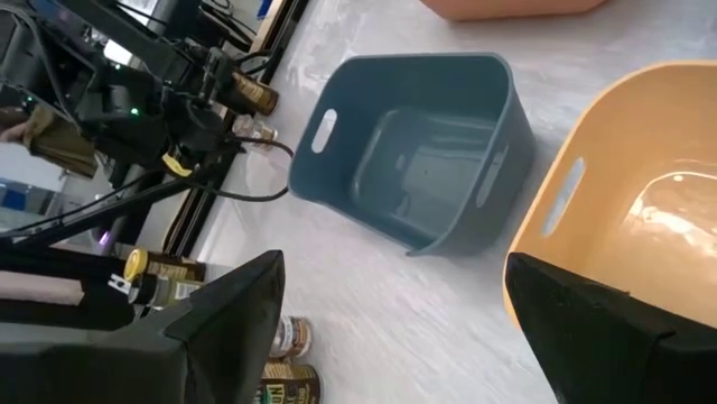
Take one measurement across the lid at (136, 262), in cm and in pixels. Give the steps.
True span: about 4.9 cm
Edge pixels: (132, 279), (140, 249)
Apparent span = sqrt((140 - 132)^2 + (279 - 249)^2) = 31 px
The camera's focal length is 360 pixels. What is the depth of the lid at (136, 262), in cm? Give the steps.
Depth = focal length * true span / apparent span = 360 * 4.9 / 31 = 56.9 cm
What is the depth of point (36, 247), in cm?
52.6
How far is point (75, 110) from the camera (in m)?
0.380
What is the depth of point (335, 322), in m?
0.374
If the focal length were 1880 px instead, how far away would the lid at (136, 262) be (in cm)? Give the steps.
Depth = focal length * true span / apparent span = 1880 * 4.9 / 31 = 297.2 cm
